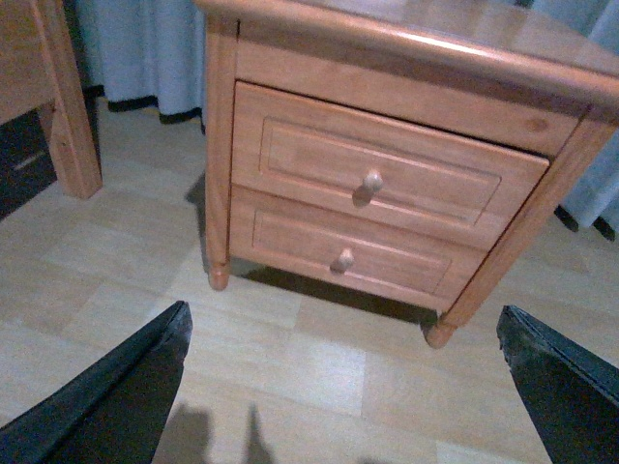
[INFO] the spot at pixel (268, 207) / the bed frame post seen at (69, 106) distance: 45.5 cm
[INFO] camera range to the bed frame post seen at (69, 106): 69.5 cm
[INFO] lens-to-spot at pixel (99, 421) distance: 6.5 cm
